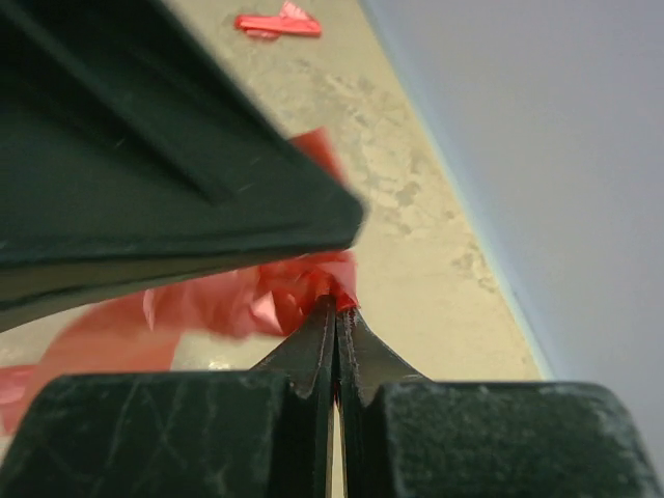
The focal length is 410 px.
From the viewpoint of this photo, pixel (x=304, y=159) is 4 in away.
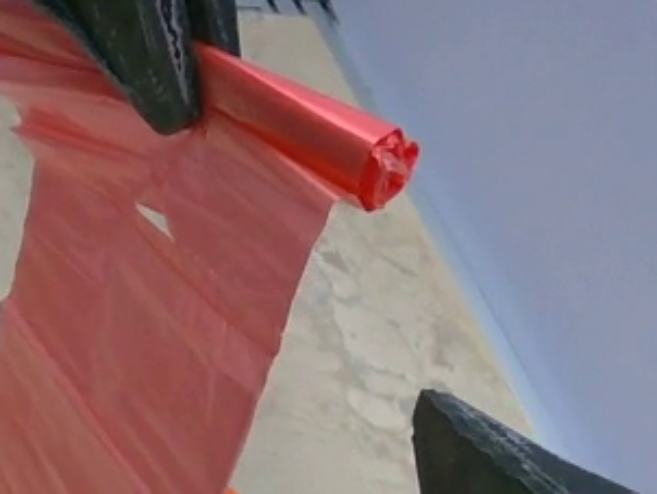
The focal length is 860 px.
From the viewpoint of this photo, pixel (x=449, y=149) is 29 in away.
